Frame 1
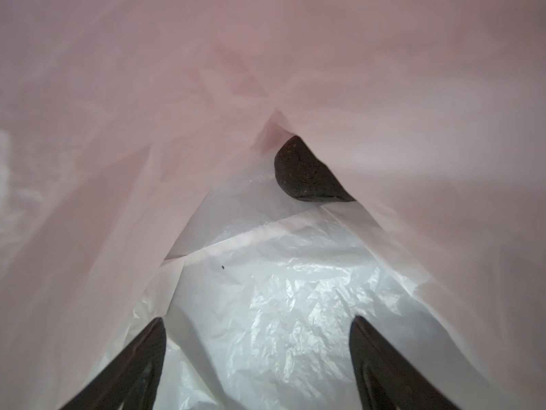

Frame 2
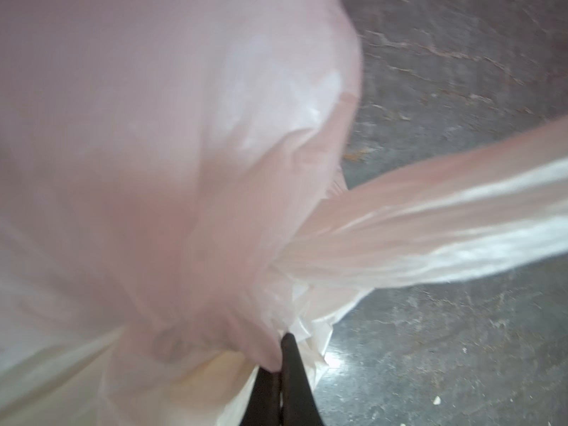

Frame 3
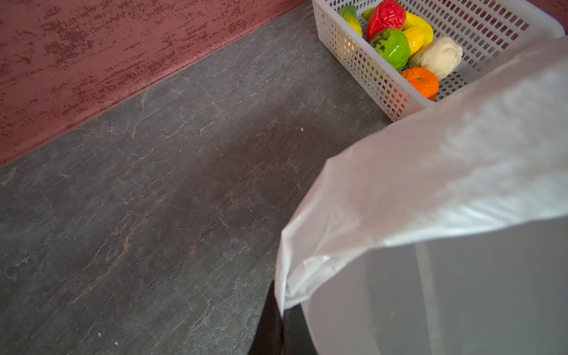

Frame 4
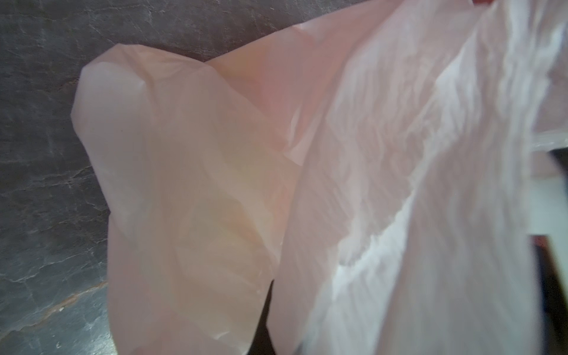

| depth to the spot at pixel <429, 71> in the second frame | 236 millimeters |
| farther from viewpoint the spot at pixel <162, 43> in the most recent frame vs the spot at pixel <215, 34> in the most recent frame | the spot at pixel <215, 34> in the most recent frame |
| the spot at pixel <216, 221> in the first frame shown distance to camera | 265 millimeters |
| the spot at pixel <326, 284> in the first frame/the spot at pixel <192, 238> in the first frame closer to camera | the spot at pixel <326, 284> in the first frame |
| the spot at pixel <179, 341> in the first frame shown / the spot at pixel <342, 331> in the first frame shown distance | 192 millimeters |
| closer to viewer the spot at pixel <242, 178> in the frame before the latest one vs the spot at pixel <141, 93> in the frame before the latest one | the spot at pixel <242, 178> in the frame before the latest one |
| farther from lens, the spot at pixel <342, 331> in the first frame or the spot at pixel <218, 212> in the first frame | the spot at pixel <218, 212> in the first frame |
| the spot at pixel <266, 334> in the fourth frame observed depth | 64 millimeters |
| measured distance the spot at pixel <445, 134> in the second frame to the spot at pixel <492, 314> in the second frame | 204 millimeters |
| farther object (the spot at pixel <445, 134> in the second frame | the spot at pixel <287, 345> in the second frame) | the spot at pixel <445, 134> in the second frame |
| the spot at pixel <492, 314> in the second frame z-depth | 281 millimeters |
